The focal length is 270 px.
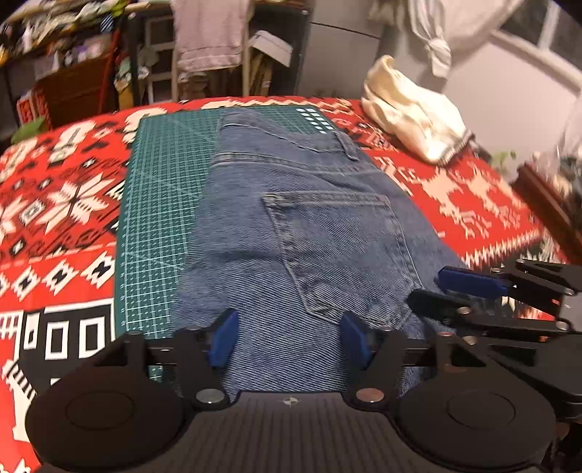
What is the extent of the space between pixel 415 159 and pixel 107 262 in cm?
42.6

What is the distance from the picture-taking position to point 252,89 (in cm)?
144.6

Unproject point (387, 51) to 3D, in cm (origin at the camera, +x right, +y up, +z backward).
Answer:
(63.8, 134.8, -134.4)

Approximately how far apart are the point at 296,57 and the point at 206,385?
1739 millimetres

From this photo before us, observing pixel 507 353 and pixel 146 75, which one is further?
pixel 146 75

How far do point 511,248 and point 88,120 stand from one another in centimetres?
71.6

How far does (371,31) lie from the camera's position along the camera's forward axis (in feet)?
3.96

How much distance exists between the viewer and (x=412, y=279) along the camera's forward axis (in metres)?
0.20

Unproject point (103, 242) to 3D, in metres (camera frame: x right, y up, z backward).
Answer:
(-0.164, 0.010, -0.197)

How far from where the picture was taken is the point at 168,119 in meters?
0.35

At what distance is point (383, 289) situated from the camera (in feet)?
0.62

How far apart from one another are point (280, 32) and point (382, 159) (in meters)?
1.50

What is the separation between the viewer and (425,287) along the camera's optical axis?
0.20 meters

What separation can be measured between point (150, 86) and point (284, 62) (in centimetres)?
89.4

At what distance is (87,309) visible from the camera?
158 mm

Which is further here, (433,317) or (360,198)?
(360,198)

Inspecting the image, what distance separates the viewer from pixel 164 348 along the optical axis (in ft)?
0.28

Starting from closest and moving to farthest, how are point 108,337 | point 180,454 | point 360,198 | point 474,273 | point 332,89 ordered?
1. point 180,454
2. point 108,337
3. point 474,273
4. point 360,198
5. point 332,89

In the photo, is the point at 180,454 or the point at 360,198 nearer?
the point at 180,454

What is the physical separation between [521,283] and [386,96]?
421mm

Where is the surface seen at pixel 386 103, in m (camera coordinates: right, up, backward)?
(0.177, 0.279, -0.424)

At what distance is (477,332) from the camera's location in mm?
119

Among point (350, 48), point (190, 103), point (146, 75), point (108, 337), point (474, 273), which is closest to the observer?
point (108, 337)
